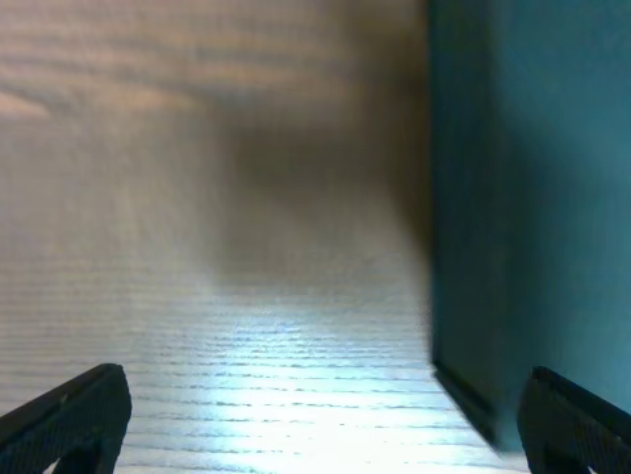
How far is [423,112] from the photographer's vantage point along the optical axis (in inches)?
7.64

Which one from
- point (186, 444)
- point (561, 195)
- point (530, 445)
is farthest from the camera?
point (186, 444)

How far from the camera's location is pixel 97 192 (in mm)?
195

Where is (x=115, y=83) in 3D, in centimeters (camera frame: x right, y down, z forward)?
(-9.2, -7.1, 19.7)

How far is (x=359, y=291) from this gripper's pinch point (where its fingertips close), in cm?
10.0

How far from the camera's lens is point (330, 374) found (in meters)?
0.19

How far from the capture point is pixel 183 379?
19.2 cm

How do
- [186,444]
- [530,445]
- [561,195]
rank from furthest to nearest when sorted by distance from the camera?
[186,444] > [561,195] > [530,445]

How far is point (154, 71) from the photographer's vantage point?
197mm

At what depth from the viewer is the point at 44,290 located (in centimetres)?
19.4

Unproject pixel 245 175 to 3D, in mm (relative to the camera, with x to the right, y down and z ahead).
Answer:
(-32, -28, 195)

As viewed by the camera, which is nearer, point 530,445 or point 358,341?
point 530,445

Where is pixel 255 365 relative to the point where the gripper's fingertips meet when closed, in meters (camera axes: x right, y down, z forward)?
(-0.027, 0.024, 0.097)

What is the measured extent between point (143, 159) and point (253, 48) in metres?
0.07

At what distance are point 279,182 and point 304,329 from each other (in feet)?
0.22

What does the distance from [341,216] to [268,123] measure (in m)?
0.05

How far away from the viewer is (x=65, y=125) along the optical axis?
0.644 feet

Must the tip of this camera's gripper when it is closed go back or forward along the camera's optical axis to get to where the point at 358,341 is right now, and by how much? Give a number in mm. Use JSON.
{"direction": "forward", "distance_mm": 97}

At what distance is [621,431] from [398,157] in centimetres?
14.7

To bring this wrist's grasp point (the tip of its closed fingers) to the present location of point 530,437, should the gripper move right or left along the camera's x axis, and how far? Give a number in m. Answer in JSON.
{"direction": "right", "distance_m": 0.045}

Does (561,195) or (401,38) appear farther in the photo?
(401,38)

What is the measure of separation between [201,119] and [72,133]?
6.0 cm

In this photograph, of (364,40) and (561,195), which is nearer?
(561,195)

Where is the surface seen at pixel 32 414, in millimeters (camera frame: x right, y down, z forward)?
(-47, 29, 70)

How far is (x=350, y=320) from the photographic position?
0.19m

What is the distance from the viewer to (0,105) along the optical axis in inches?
7.76

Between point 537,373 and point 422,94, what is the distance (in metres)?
0.14
